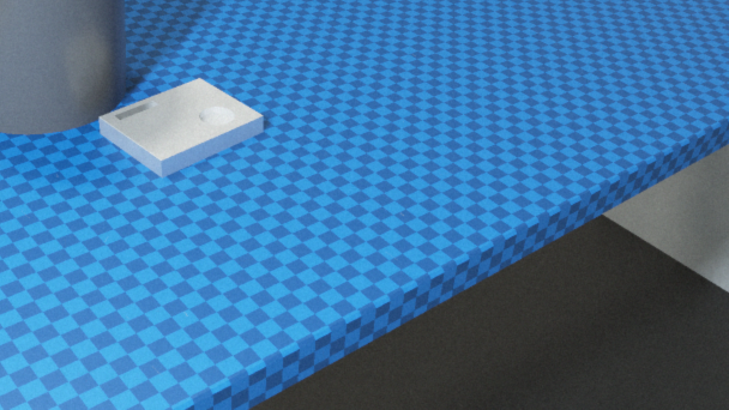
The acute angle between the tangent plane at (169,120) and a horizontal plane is 0°.
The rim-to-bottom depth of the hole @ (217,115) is 5 millimetres.
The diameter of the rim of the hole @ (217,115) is 25 millimetres.
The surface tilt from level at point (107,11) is 87°.
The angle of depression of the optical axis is 36°.
